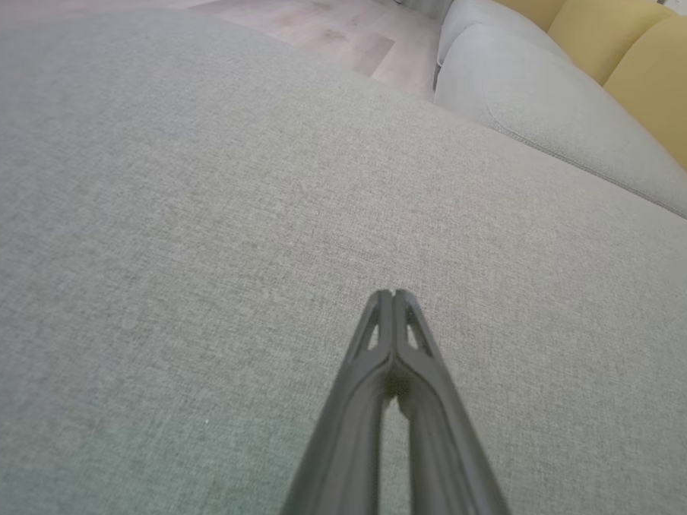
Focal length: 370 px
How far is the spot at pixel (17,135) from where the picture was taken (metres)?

0.201

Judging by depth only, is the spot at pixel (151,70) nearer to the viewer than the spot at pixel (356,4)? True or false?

True.

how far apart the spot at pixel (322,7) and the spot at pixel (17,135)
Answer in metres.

2.397

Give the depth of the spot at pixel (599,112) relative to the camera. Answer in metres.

0.775

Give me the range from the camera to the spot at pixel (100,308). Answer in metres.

0.152

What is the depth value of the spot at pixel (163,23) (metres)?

0.358

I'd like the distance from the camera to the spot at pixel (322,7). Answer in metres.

2.167

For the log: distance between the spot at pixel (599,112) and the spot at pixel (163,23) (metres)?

0.858

